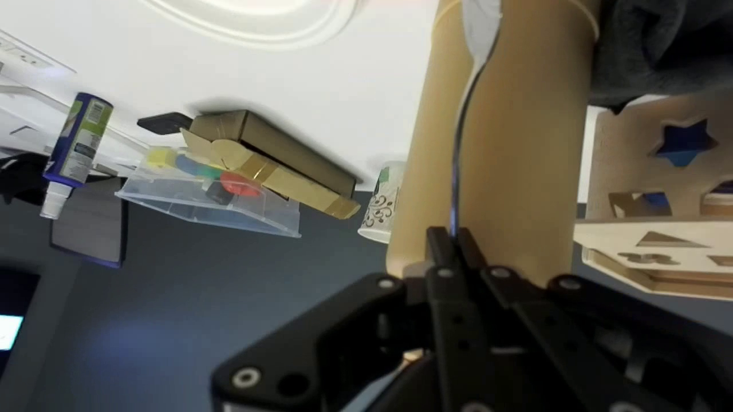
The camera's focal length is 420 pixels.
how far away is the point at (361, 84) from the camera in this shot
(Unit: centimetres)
42.7
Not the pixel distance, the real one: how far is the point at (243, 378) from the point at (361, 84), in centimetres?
37.9
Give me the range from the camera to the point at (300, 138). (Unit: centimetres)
61.9
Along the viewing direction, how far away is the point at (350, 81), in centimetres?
42.5
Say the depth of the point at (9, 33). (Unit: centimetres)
49.2
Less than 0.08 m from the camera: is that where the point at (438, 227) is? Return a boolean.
False
